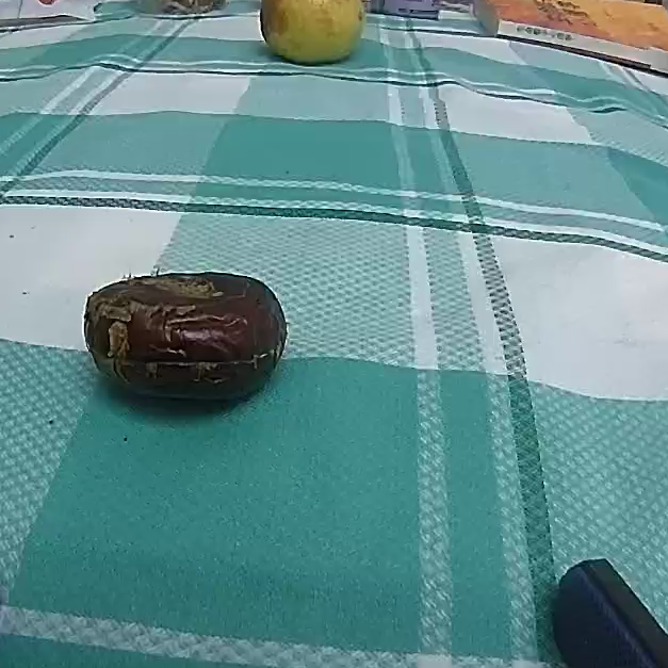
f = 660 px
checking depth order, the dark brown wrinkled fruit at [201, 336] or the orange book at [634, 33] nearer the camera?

dark brown wrinkled fruit

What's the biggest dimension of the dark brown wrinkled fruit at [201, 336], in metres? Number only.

0.042

